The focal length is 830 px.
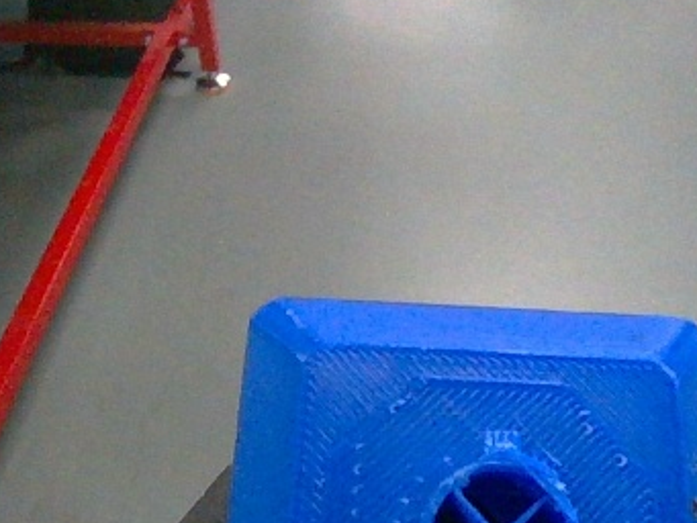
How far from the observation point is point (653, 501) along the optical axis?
69 millimetres

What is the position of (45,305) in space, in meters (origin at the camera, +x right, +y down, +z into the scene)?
(-0.471, 0.069, 1.304)

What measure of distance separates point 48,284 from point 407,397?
4.396 ft

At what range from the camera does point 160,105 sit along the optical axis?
1.96 m

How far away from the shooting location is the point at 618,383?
0.07m

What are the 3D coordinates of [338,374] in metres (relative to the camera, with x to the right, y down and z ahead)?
(-0.001, 0.010, 0.070)

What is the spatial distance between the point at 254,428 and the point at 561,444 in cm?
2.6

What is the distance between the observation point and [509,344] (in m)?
0.07

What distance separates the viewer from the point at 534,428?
0.225 ft

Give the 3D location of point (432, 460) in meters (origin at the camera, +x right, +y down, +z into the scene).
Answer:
(0.007, 0.016, 0.067)

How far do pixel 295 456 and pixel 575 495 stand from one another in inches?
0.93

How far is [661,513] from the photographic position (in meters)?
0.07

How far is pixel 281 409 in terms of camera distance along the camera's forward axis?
70 mm

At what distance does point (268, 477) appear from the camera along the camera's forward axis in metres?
0.07

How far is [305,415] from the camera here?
0.226ft
